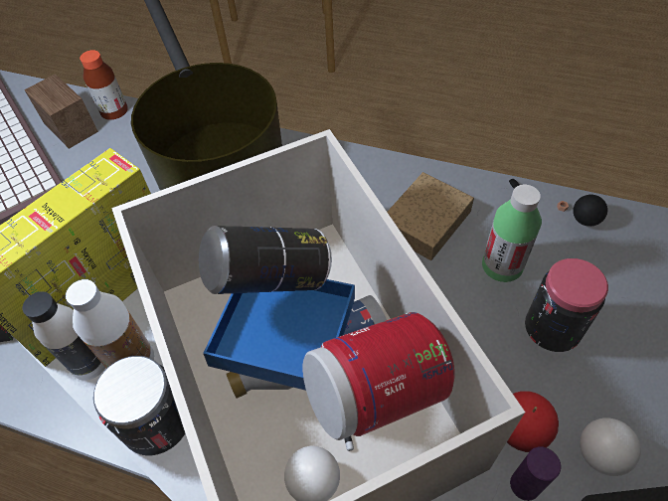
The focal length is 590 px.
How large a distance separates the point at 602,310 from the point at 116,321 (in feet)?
1.872

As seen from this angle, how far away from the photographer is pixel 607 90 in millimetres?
2095

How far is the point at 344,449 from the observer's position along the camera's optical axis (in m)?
0.642

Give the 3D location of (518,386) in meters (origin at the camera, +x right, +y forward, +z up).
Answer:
(0.211, 0.679, -0.156)

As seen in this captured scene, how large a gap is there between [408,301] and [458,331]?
11.1cm

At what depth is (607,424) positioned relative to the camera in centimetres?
59.7

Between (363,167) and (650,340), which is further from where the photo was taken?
(363,167)

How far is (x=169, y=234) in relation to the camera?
694 millimetres

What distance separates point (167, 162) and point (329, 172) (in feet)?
0.695

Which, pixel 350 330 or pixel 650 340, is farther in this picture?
pixel 650 340

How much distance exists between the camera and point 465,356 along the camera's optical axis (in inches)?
21.36

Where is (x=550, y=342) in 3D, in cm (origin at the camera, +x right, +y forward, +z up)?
(24.9, 68.3, -10.6)

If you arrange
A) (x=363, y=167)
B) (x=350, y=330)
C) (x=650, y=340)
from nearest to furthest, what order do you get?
(x=350, y=330)
(x=650, y=340)
(x=363, y=167)

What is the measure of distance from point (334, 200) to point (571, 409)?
1.223 feet

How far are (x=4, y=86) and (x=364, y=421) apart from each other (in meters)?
0.897

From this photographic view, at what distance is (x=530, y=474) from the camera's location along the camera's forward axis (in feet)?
1.810

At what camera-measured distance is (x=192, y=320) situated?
74.3 centimetres

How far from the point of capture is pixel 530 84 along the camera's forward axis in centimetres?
213.1

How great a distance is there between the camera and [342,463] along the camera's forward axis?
2.078ft

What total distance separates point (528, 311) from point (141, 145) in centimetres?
53.3

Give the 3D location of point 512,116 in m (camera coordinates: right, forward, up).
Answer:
(0.614, 2.040, 0.461)

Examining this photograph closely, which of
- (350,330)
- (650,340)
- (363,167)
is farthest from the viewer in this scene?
(363,167)
